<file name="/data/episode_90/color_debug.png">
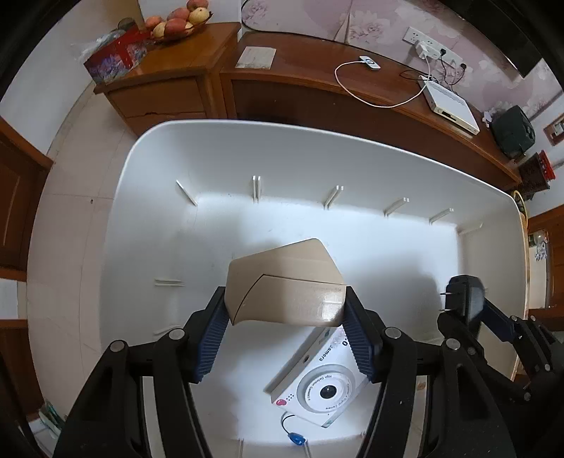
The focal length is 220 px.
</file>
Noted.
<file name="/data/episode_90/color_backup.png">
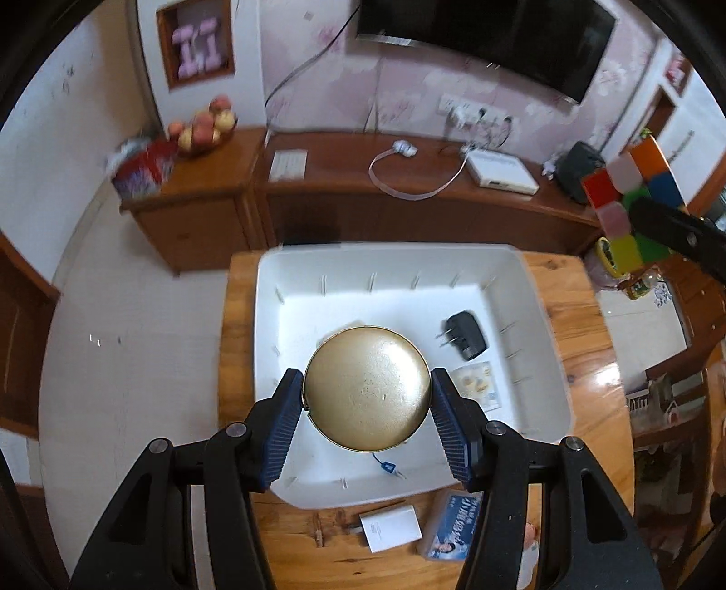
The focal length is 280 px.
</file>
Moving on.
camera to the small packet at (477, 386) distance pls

27.9cm.

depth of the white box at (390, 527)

That's 20.6cm.

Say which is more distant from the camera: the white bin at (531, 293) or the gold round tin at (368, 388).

Looks like the white bin.

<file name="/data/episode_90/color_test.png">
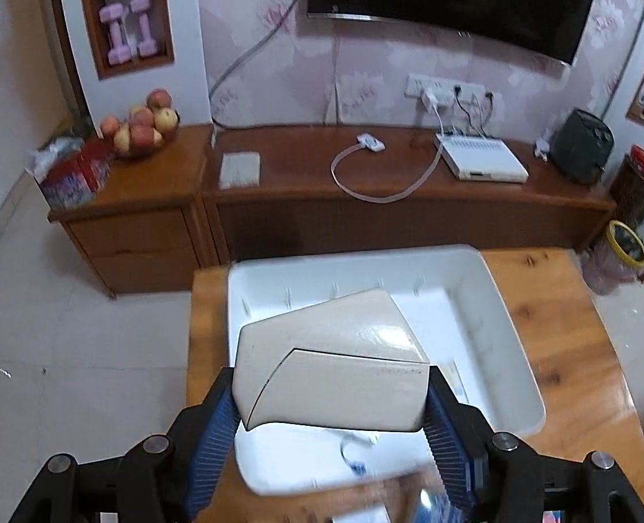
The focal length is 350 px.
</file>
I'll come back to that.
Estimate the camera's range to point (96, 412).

Estimated at 88.2cm.

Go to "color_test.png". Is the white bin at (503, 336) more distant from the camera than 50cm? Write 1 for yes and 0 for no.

0

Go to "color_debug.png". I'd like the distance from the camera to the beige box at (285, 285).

About 10.0cm.

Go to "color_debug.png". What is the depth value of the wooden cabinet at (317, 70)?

Roughly 59.3cm from the viewpoint.

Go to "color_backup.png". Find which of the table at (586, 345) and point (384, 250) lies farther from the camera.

That's the table at (586, 345).

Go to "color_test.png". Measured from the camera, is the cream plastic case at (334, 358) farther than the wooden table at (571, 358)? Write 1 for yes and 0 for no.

0

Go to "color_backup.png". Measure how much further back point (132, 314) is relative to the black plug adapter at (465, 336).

Roughly 60.1cm farther from the camera.

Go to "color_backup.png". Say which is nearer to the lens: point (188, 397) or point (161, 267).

Point (188, 397) is closer to the camera.

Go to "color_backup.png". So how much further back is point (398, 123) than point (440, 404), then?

Depth difference is 92.0cm.

